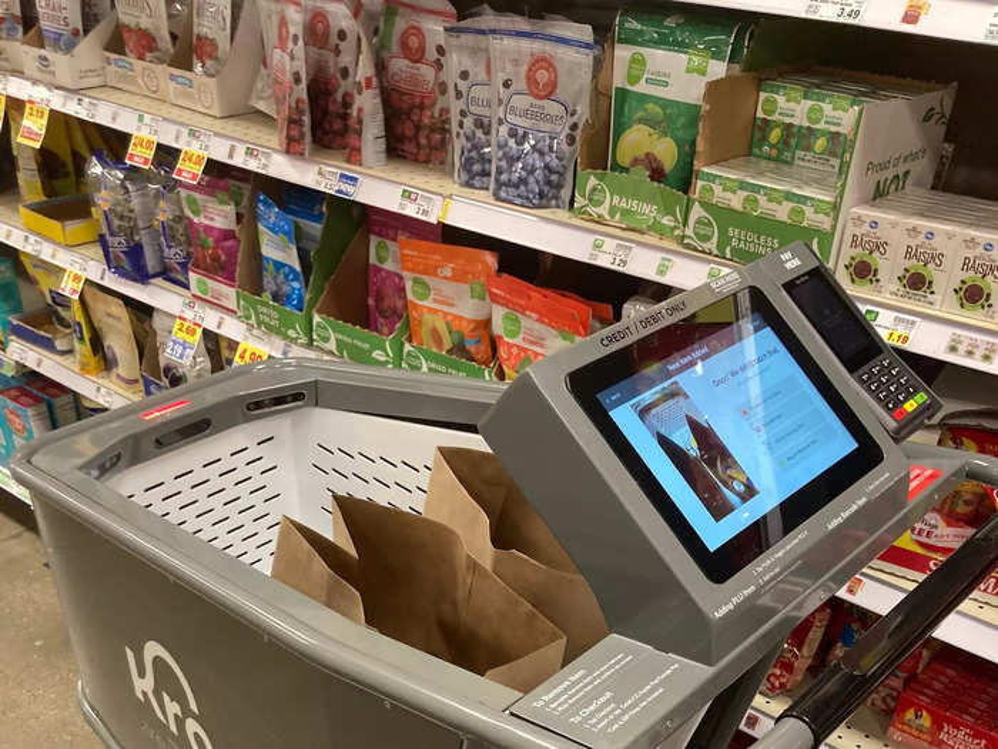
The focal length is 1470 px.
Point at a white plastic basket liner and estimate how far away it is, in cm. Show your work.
Location: (285, 474)
Edge pixels: (109, 485), (482, 440)
Span in pixels = √((482 - 109)² + (485 - 440)²) = 376 px
Physical span ≈ 47.9 cm
Distance = focal length · physical span / span in pixels = 1470 · 47.9 / 376 = 187.3 cm
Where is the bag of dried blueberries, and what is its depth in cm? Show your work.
Location: (539, 110)
Edge pixels: (529, 207), (548, 22)
Span in pixels = √((548 - 529)² + (207 - 22)²) = 186 px
Physical span ≈ 27.6 cm
Distance = focal length · physical span / span in pixels = 1470 · 27.6 / 186 = 218.1 cm
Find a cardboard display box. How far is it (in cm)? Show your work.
Location: (70, 63)
Edge pixels: (23, 66), (103, 52)
Span in pixels = √((103 - 23)² + (66 - 52)²) = 81 px
Physical span ≈ 15.8 cm
Distance = focal length · physical span / span in pixels = 1470 · 15.8 / 81 = 286.7 cm
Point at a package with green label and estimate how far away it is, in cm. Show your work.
Location: (666, 87)
Edge pixels: (642, 167), (687, 13)
Span in pixels = √((687 - 642)² + (167 - 13)²) = 160 px
Physical span ≈ 22.4 cm
Distance = focal length · physical span / span in pixels = 1470 · 22.4 / 160 = 205.8 cm
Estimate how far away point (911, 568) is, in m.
2.092
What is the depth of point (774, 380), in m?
1.529
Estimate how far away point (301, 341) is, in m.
2.625
